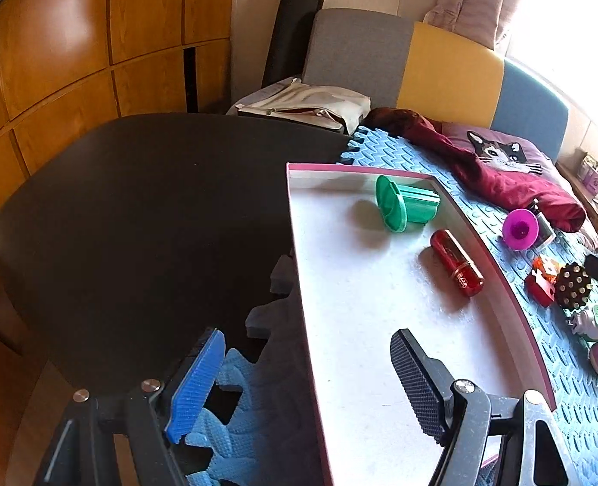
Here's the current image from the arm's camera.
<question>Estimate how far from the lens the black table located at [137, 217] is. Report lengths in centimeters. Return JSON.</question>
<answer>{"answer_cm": 26.9}</answer>
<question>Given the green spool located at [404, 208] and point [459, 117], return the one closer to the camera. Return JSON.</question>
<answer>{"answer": "green spool located at [404, 208]"}</answer>
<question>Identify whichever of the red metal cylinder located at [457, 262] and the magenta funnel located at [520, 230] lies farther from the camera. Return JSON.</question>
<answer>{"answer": "magenta funnel"}</answer>
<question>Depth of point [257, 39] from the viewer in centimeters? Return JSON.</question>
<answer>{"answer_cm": 105.1}</answer>
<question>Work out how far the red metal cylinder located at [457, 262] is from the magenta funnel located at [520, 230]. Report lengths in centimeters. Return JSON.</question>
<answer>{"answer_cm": 15.9}</answer>
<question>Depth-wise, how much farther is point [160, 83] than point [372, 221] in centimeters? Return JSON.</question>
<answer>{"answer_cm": 52.7}</answer>
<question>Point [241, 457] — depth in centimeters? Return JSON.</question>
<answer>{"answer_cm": 11.5}</answer>
